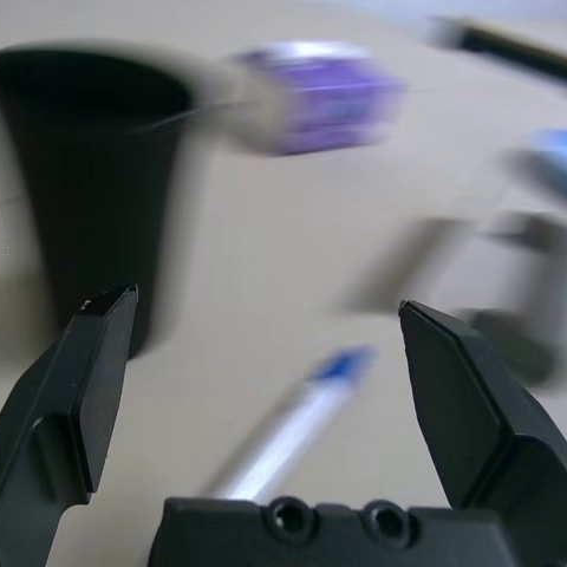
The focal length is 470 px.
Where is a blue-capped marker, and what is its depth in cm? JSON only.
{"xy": [264, 463], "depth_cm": 18.5}
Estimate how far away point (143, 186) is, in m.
0.157
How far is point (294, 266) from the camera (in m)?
0.302
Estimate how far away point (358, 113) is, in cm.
43.0
